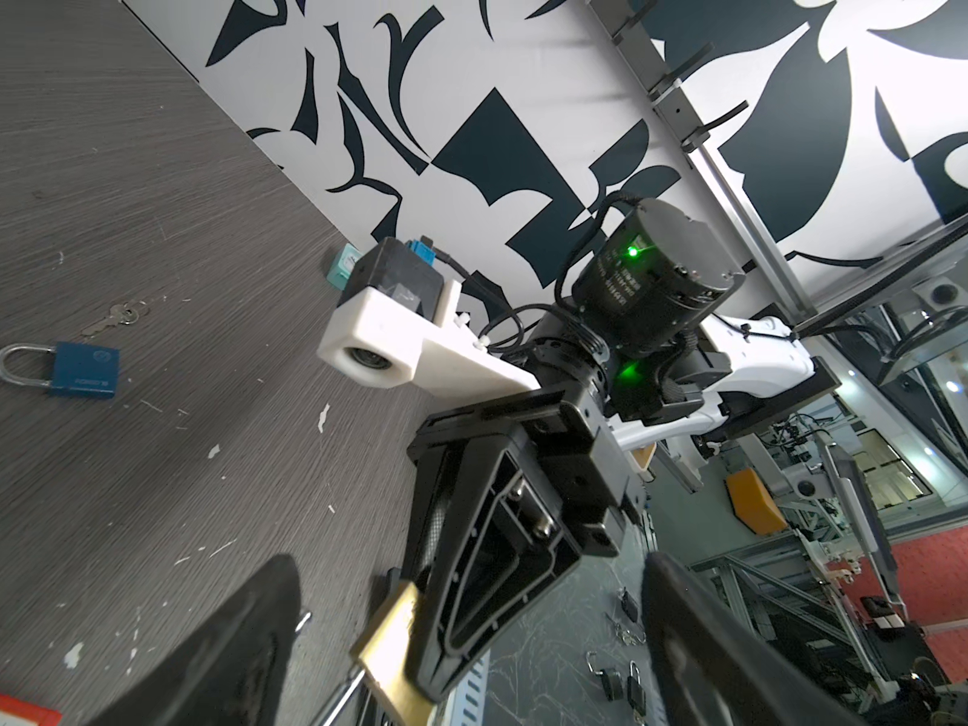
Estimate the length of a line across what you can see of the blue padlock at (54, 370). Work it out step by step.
Real span ≈ 3.5 cm
Edges: (53, 394), (57, 342)
Span in pixels = √((57 − 53)² + (394 − 342)²) = 52 px
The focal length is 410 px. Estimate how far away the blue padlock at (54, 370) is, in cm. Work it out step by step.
Distance = focal length × real span ÷ span in pixels = 410 × 3.5 ÷ 52 = 27.6 cm
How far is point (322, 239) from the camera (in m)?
0.59
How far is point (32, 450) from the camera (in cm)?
26.0
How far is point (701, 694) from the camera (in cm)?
7.6
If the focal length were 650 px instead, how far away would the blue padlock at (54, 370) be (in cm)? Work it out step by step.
Distance = focal length × real span ÷ span in pixels = 650 × 3.5 ÷ 52 = 43.8 cm
